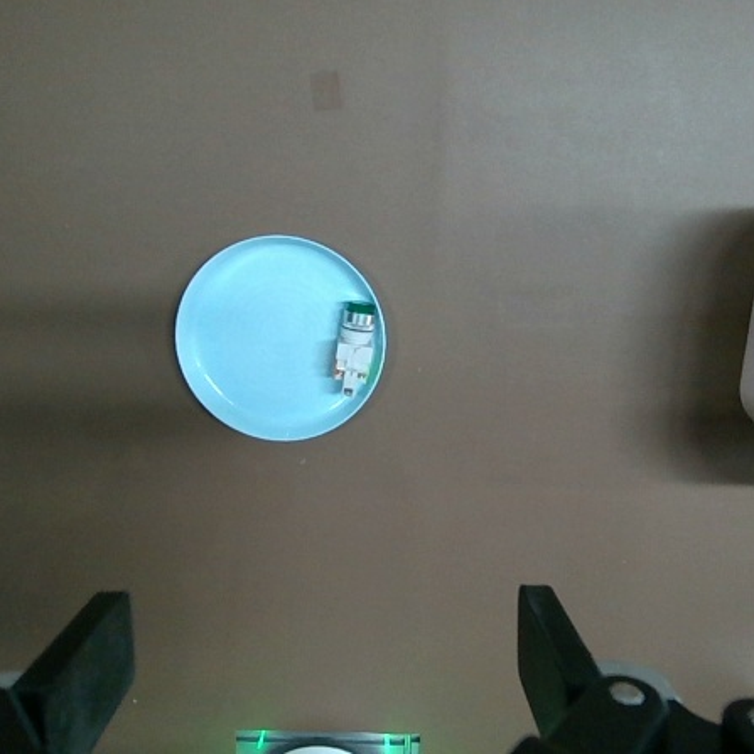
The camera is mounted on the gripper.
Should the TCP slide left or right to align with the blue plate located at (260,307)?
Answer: Left
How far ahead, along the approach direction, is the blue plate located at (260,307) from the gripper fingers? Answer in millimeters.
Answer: 426mm
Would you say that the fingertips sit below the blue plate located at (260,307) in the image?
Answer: Yes
